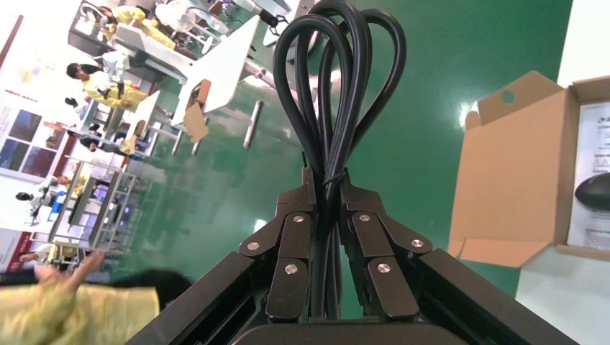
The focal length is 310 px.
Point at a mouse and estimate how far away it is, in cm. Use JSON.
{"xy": [593, 192], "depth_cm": 41.4}
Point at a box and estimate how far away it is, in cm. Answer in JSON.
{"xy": [511, 180], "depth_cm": 50.7}
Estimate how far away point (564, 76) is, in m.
0.51
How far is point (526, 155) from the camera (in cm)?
49.1
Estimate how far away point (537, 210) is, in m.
0.45
